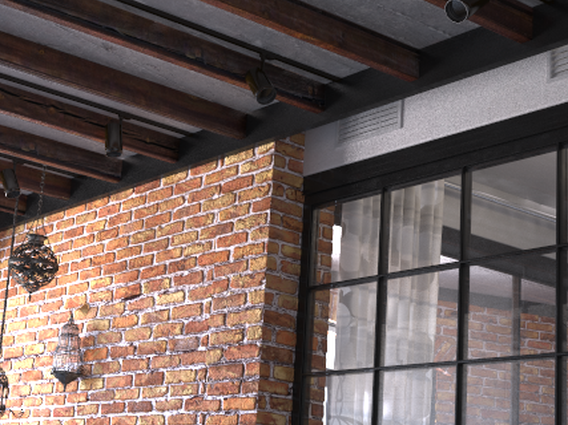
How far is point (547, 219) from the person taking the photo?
168 inches

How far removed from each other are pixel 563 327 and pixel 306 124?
144 cm

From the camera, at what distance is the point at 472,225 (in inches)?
178

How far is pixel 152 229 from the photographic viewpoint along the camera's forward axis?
19.2ft

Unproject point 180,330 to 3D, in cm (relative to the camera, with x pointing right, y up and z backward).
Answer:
(-48, -55, -546)

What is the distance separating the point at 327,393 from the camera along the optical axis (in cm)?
491

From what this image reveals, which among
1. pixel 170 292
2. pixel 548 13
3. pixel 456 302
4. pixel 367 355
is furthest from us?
pixel 170 292

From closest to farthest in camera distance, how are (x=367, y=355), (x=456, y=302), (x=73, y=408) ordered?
(x=456, y=302), (x=367, y=355), (x=73, y=408)

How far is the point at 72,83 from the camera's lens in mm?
4757

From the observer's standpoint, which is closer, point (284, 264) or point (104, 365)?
point (284, 264)

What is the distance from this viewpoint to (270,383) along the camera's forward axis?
499 cm

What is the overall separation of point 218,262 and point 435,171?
1151 mm

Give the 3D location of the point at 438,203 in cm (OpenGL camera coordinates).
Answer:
(59, 3, -469)

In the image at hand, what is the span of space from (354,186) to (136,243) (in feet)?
4.53

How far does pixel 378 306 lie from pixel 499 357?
0.66 m

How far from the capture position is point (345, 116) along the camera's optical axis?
4869mm

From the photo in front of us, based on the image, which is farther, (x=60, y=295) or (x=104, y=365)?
(x=60, y=295)

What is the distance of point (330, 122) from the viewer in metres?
4.96

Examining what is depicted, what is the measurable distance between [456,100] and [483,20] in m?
0.68

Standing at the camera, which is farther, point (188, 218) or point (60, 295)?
point (60, 295)

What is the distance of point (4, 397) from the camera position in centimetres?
614

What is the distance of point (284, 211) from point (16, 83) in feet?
4.26

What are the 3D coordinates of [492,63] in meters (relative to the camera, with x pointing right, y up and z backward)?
(0.73, 0.52, -4.29)
